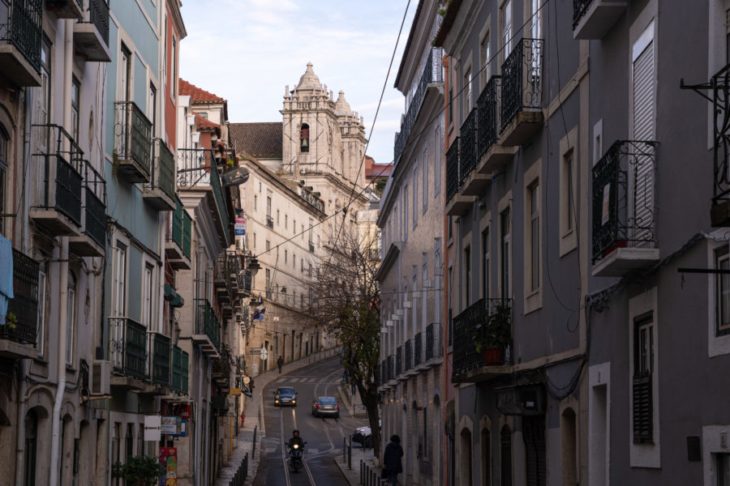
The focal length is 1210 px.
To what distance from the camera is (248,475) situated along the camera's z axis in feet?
142

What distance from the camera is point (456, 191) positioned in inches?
883

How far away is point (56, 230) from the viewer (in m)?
14.9

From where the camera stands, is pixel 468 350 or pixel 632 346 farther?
pixel 468 350

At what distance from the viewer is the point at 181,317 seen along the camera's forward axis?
109 ft

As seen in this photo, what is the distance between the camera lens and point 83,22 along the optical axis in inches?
643

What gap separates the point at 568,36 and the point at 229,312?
36.6 m

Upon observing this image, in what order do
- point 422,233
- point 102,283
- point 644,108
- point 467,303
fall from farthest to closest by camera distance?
point 422,233
point 467,303
point 102,283
point 644,108

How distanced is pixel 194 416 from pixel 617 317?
22.6 metres

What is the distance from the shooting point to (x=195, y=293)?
34.4 meters

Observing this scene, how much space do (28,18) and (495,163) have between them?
26.8ft

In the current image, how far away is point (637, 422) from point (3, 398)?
686 centimetres

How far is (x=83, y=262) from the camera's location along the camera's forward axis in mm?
17422

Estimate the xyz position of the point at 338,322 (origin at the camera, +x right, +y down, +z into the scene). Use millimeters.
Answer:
(-1093, 3314, 50219)

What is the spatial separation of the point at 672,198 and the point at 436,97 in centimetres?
1910

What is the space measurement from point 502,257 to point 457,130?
5176 mm

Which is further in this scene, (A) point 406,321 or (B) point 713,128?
(A) point 406,321

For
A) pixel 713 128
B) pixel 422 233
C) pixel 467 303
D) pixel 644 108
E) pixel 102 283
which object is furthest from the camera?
pixel 422 233

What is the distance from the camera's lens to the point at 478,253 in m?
21.8

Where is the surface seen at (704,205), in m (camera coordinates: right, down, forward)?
(2.82, -0.31, 10.07)

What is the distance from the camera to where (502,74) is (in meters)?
17.9

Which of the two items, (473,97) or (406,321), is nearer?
(473,97)

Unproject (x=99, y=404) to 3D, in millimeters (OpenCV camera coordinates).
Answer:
(-4168, 2539, 19000)
